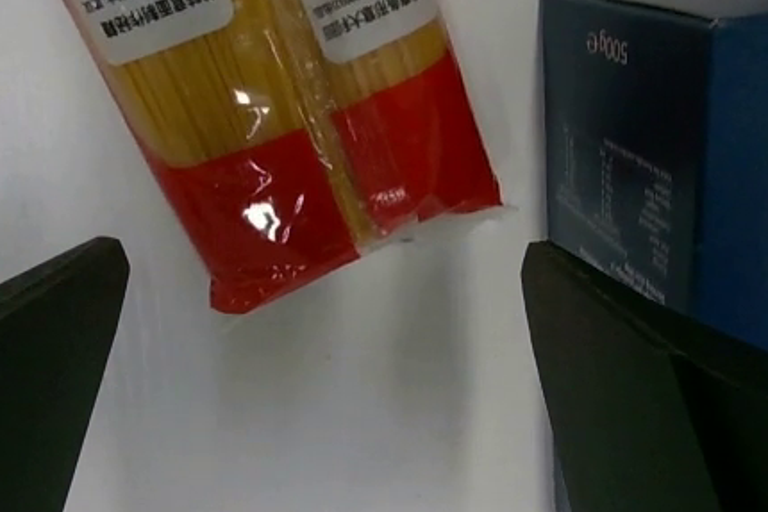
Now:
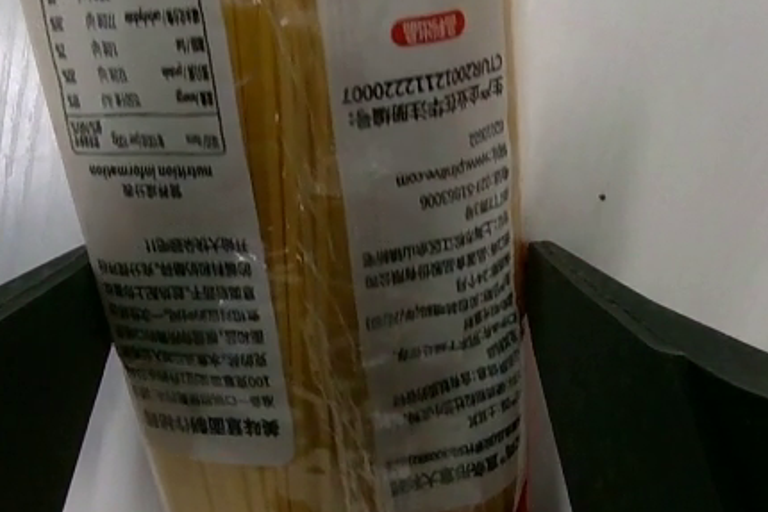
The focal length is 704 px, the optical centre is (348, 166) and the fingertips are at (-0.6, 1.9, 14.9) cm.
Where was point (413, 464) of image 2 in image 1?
[337, 8]
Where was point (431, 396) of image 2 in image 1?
out of view
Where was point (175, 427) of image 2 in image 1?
[131, 24]
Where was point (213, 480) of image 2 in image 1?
[176, 68]
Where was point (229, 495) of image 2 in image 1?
[194, 75]
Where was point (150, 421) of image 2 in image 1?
[109, 32]
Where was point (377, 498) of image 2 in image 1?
[317, 47]
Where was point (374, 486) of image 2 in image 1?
[312, 36]
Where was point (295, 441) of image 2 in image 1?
[232, 1]
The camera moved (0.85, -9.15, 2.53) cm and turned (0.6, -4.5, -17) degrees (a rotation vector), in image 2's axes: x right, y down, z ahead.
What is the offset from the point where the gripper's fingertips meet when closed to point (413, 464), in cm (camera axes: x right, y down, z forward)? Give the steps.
Same point in image 1: (337, 8)
Lens distortion: small
Without the rotation = (337, 8) rotated by (-0.6, 4.5, 17) degrees = (437, 27)
Shift in y = 27 - 464 = -437 px
Pixels from centre = 27 - 166 = -139 px
Depth = (focal length * move down - pixels from centre * move ahead) / shift = (704 * (-9.15) - (-139) * 2.53) / (-437) = (-6441.6 - (-351.67)) / (-437) = -6089.93 / (-437) = 13.9 cm
Right of the camera = (x - centre x) * depth / focal length = (413 - 348) * 13.9 / 704 = 1.3 cm
Down from the camera = (y - centre y) * depth / focal length = (464 - 166) * 13.9 / 704 = 5.9 cm
From the fingertips = (right, down, depth) - fingertips = (1.3, 5.9, 13.9) - (-0.6, 1.9, 14.9) = (1.9, 4.0, -1.0) cm
Between the fingers? no
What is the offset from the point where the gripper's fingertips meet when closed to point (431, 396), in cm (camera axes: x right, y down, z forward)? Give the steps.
Same point in image 1: out of view, so can't triangulate
Depth by eye ~ 13.0 cm
Right of the camera = (x - centre x) * depth / focal length = (431 - 348) * 13.0 / 704 = 1.5 cm
Down from the camera = (y - centre y) * depth / focal length = (396 - 166) * 13.0 / 704 = 4.2 cm
From the fingertips = (right, down, depth) - fingertips = (1.5, 4.2, 13.0) - (-0.6, 1.9, 14.9) = (2.1, 2.3, -1.9) cm
Between the fingers? maybe
